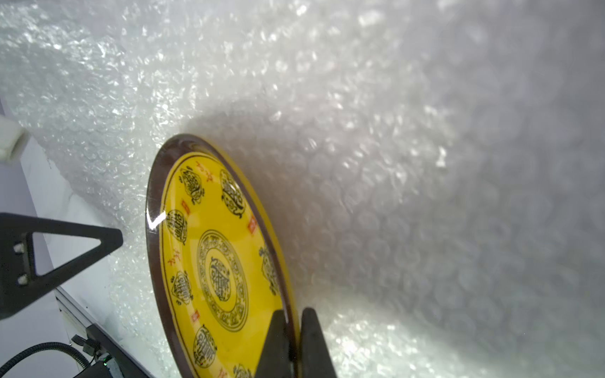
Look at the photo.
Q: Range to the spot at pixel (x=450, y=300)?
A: ~9 cm
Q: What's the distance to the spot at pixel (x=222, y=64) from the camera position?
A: ~11 cm
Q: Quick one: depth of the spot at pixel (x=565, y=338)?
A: ~8 cm
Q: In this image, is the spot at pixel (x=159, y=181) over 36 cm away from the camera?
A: No
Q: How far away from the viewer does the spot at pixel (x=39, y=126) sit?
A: ~29 cm
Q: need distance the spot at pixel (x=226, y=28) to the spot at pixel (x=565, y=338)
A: ~17 cm
